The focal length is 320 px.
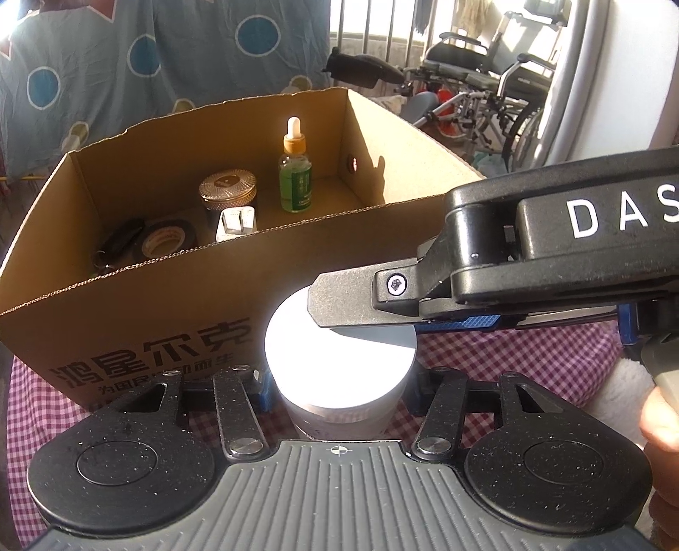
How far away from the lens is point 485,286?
4.4 centimetres

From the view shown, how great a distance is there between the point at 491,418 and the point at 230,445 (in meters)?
0.17

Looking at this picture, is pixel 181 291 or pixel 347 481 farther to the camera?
pixel 181 291

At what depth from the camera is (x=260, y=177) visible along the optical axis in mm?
314

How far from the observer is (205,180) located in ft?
0.87

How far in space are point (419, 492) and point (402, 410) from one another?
0.455ft

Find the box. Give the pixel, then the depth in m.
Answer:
[169,305], 0.129 m

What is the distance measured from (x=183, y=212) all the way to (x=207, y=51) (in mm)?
1213

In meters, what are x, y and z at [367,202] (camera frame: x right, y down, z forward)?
(0.027, -0.076, 0.308)

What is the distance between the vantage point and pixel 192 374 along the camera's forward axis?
17.7 cm

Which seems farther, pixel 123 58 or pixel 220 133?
pixel 123 58

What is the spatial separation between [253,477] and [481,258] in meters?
0.06

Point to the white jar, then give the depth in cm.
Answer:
(339, 360), 9.3 cm

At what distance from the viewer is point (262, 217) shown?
0.29 meters

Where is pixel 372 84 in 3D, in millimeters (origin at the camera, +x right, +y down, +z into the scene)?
(121, -730, 1030)

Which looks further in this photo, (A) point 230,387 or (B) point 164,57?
(B) point 164,57

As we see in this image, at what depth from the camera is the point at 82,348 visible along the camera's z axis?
12.1cm

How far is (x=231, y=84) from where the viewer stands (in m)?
1.17

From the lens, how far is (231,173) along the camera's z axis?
27.3cm
